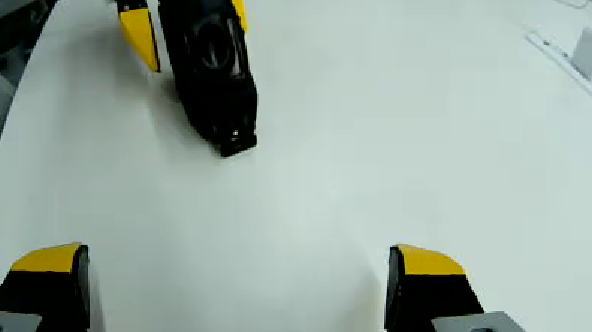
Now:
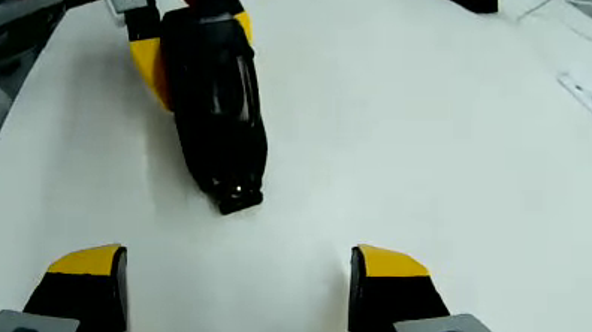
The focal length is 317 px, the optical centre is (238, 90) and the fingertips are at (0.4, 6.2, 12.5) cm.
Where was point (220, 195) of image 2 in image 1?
[220, 139]
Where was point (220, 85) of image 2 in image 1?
[215, 45]
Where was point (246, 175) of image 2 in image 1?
[240, 119]
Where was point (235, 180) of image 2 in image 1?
[232, 126]
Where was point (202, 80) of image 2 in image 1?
[200, 38]
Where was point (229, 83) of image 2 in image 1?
[222, 43]
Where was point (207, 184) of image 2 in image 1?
[207, 132]
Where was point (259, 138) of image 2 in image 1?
[250, 88]
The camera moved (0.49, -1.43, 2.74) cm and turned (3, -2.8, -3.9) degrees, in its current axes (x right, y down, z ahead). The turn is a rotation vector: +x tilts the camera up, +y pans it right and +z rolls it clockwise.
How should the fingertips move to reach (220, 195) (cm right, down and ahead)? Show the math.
Same point in image 1: (220, 139)
Lens distortion: too large to triangulate
Depth ≈ 16.4 cm
Right of the camera ≈ -1.0 cm
Down from the camera ≈ 5.6 cm
From the fingertips = (right, down, depth) − fingertips = (-1.0, 5.6, 16.4) − (0.4, 6.2, 12.5) = (-1.4, -0.6, 3.9) cm
Between the fingers? no
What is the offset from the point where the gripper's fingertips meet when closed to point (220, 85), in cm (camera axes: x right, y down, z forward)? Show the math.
Same point in image 1: (215, 45)
Lens distortion: small
Without the rotation = (215, 45) rotated by (-3, 2.8, 3.9) degrees = (233, 61)
Shift in y = 61 − 85 = -24 px
Pixels from centre = 61 − 90 = -29 px
Depth = (focal length × move down − pixels from centre × move ahead) / shift = (317 × (-1.43) − (-29) × 2.74) / (-24) = (-453.31 − (-79.46)) / (-24) = -373.85 / (-24) = 15.6 cm
Right of the camera = (x − centre x) × depth / focal length = (220 − 238) × 15.6 / 317 = -0.9 cm
Down from the camera = (y − centre y) × depth / focal length = (85 − 90) × 15.6 / 317 = -0.2 cm
From the fingertips = (right, down, depth) − fingertips = (-0.9, -0.2, 15.6) − (0.4, 6.2, 12.5) = (-1.3, -6.4, 3.1) cm
Between the fingers? no
